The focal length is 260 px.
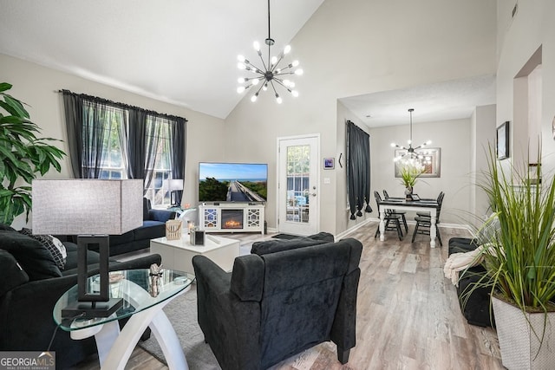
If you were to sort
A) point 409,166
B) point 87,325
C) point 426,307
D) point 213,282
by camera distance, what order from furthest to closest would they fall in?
1. point 409,166
2. point 426,307
3. point 213,282
4. point 87,325

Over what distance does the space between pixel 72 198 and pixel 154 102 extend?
465 cm

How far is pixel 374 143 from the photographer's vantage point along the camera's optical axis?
7.48m

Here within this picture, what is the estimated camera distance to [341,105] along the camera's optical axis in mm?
5262

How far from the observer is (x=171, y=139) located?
17.8 ft

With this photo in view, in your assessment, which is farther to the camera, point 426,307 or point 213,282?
point 426,307

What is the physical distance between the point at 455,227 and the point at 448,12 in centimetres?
480

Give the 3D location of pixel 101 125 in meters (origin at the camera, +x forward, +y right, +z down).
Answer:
(4.27, -2.86, -0.98)

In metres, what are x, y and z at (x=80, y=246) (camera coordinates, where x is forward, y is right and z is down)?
(1.18, -0.89, 0.28)

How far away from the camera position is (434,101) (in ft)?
16.8

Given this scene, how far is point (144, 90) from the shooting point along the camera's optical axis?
4.88 m

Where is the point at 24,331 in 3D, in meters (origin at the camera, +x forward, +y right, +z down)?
(1.42, -1.37, 0.79)

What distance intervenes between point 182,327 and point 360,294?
1786 millimetres

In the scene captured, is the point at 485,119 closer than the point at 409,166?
Yes

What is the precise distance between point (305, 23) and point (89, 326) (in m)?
5.94

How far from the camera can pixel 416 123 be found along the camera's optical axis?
6879 millimetres

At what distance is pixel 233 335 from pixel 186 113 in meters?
5.38

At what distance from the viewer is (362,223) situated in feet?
23.0

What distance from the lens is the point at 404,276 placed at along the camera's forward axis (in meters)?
3.28

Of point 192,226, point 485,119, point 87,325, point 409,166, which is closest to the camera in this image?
point 87,325

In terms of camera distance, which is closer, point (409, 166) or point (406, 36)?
point (406, 36)

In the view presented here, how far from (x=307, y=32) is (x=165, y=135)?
11.8 ft

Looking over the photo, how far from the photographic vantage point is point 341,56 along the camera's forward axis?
4.97 meters
